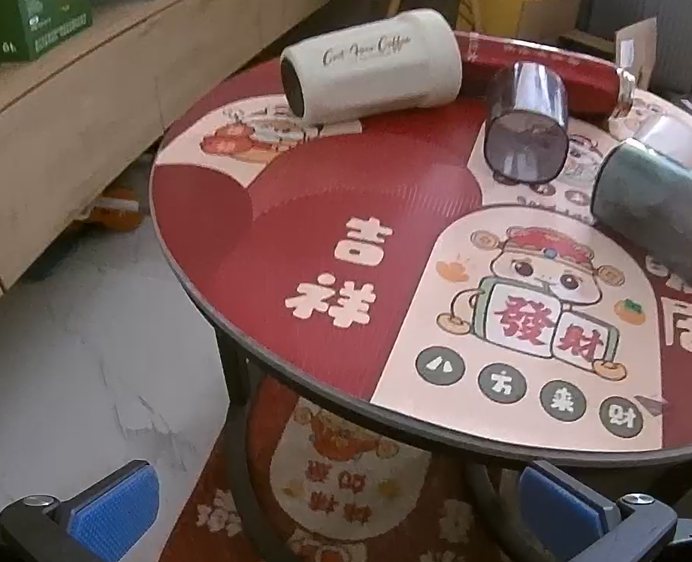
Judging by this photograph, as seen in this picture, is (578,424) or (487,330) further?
(487,330)

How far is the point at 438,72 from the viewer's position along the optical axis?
434mm

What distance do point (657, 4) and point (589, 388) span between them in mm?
1692

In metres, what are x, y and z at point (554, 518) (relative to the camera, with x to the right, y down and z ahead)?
(0.047, 0.052, 0.111)

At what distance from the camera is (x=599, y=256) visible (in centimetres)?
33.9

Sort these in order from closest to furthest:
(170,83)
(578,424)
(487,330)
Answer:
(578,424)
(487,330)
(170,83)

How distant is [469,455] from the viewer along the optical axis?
0.804ft

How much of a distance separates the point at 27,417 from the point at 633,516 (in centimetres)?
87.7

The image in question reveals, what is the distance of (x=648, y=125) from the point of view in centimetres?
38.1

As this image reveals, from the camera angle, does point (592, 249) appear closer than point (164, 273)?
Yes

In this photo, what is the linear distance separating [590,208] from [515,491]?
1.381ft

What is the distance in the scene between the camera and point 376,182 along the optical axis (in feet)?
1.29

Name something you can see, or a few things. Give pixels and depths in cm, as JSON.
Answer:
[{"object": "white cup", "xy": [673, 136], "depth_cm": 36.5}, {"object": "cream tumbler", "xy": [371, 60], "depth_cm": 41.6}, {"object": "round red table", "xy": [315, 214], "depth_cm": 36.0}, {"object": "smoky purple cup", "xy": [525, 124], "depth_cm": 36.7}, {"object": "dark green cup", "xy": [665, 208], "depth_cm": 30.8}, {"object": "red flask", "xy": [593, 85], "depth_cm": 46.2}]

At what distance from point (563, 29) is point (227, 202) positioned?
1559 millimetres

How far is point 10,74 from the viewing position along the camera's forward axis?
0.62 m

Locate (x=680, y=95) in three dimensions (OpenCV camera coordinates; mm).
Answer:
(1107, -643, 1561)

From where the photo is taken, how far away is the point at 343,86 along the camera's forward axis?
41.7 centimetres

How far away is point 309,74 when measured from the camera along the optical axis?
1.339ft
